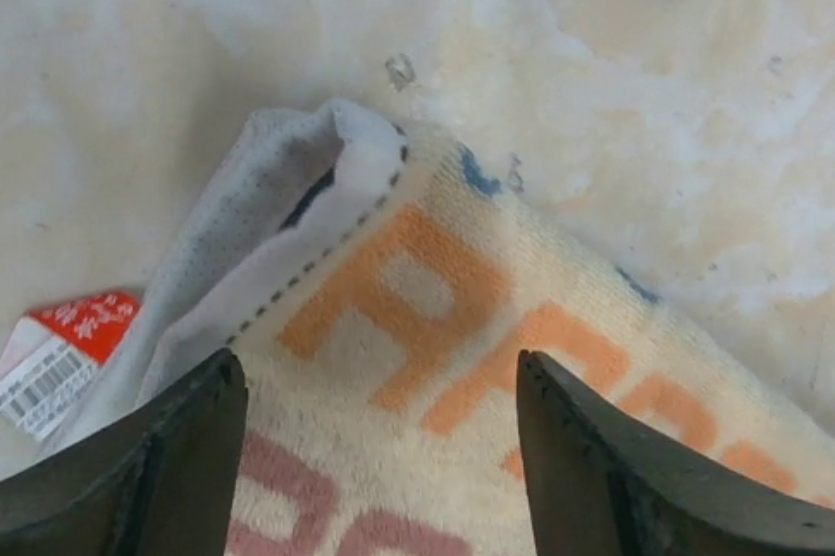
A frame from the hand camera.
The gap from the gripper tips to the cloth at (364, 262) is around 2 cm.
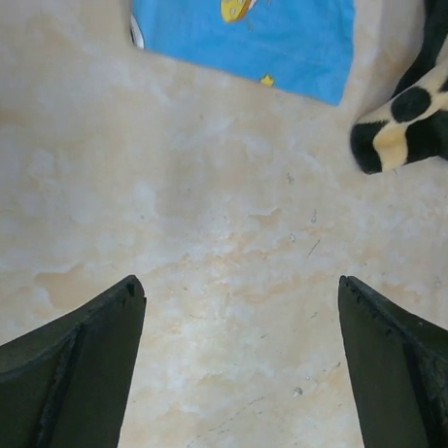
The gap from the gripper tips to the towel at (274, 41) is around 23 cm.
